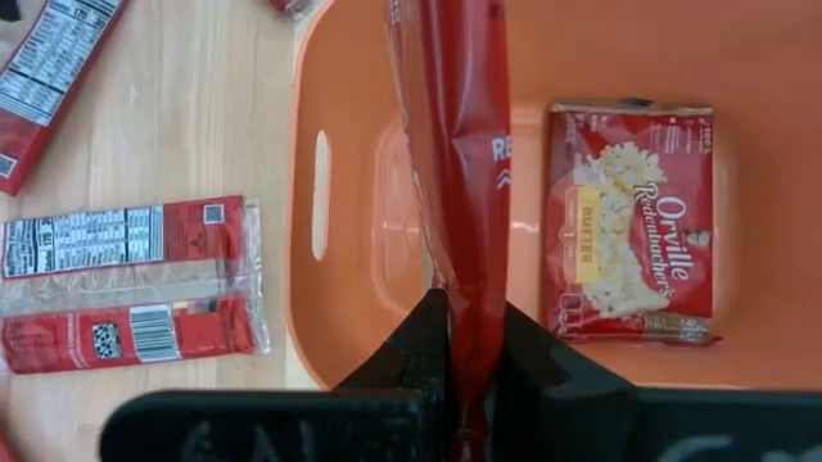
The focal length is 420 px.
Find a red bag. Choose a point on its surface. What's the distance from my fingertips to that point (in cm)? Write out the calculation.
Where the fingertips would meet: pixel (452, 303), depth ≈ 10.9 cm
Red bag: pixel (629, 207), depth ≈ 25.7 cm
Ahead = object depth − fingertip depth = 25.7 − 10.9 = 14.8 cm
Right of the fingertips ≈ 12.5 cm
Down from the fingertips ≈ -3.5 cm
Straight-line distance = √(ahead² + right² + down²) = √(14.8² + 12.5² + (-3.5)²) = 19.7 cm
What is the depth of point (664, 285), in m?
0.25
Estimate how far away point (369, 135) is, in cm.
24.2
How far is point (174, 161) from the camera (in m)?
0.28
